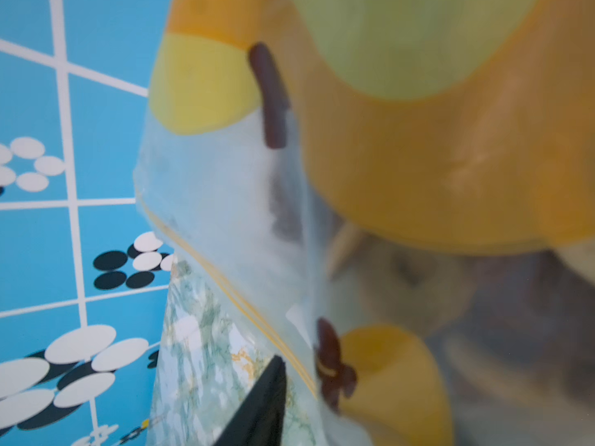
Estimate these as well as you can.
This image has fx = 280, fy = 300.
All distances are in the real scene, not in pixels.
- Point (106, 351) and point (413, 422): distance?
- approx 0.389 meters
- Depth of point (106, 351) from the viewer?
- Its depth is about 0.361 meters.
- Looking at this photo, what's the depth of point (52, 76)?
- Close to 0.194 meters.
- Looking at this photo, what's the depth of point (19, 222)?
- Around 0.236 meters.
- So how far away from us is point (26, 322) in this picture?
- The depth is 0.284 meters.
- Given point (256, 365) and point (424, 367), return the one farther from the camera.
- That's point (256, 365).
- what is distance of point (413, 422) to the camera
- About 0.080 meters.
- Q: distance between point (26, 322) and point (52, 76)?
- roughly 0.210 meters
